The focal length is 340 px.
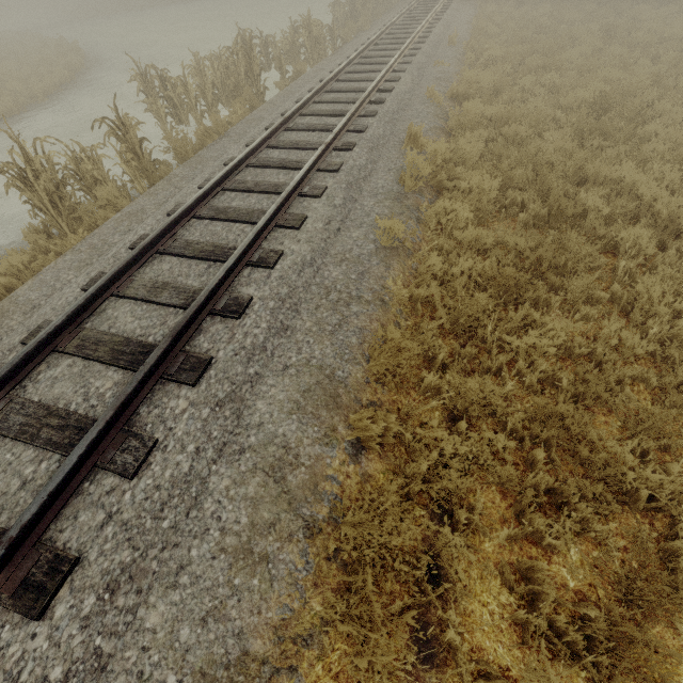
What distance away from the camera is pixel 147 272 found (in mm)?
4961

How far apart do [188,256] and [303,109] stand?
6.28 m

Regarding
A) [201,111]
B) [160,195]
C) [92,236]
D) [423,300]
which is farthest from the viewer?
[201,111]

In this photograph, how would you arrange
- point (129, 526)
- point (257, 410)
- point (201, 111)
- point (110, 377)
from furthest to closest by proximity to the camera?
point (201, 111) > point (110, 377) > point (257, 410) > point (129, 526)

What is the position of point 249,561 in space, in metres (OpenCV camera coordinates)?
(-0.72, 1.72, 2.66)

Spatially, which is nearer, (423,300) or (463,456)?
(463,456)

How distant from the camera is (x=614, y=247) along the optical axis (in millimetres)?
5320

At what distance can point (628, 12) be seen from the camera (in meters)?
14.5

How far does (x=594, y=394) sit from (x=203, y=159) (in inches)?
342

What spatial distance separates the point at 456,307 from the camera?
4.72 m

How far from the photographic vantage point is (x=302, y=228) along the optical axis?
5.38 meters

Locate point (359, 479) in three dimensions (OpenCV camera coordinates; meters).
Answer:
(0.17, 1.34, 3.30)

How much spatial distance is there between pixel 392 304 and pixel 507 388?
5.73 ft

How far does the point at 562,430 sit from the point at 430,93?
9471 millimetres

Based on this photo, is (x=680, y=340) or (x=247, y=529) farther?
(x=680, y=340)

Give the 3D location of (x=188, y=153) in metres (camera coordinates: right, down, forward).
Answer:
(-3.71, -4.56, 8.27)

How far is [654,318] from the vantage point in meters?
4.13

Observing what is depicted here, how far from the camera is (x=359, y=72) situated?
11.0m

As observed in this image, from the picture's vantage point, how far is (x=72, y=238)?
6.07 m

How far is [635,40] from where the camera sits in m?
11.9

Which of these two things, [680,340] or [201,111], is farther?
[201,111]

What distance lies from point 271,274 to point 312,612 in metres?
3.71
